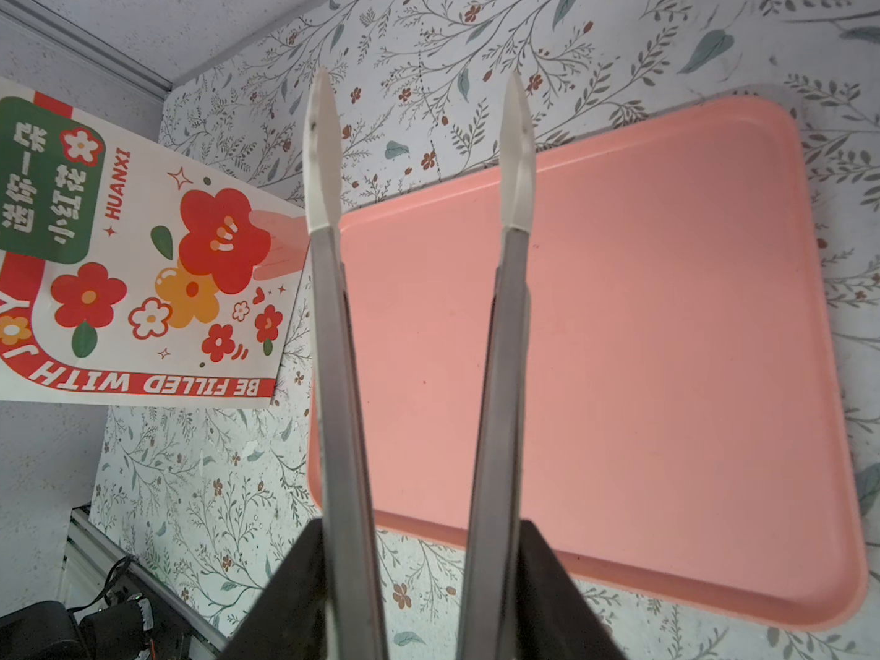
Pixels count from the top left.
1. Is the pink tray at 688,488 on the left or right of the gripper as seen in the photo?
Right
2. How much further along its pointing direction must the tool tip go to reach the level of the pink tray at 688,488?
Approximately 10.6 cm
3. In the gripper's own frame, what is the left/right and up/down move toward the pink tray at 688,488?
Right: 15.6 cm / down: 10.8 cm
